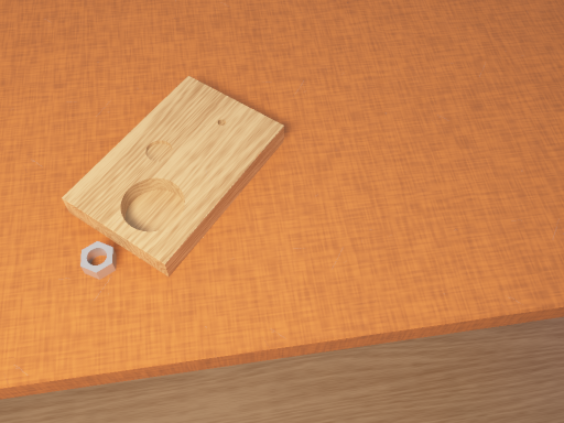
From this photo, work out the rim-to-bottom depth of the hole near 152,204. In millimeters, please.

19 mm.

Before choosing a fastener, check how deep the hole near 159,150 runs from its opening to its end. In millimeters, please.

5 mm.

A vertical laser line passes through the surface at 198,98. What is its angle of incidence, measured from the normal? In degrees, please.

0°.

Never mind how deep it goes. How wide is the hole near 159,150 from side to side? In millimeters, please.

24 mm.

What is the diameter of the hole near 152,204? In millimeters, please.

54 mm.

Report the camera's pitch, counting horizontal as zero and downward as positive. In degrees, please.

58°.

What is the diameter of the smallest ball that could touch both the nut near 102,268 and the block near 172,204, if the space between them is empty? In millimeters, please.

9 mm.

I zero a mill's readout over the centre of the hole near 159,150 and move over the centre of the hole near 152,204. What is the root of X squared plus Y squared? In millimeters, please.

57 mm.

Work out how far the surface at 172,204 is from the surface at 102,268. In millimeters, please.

84 mm.

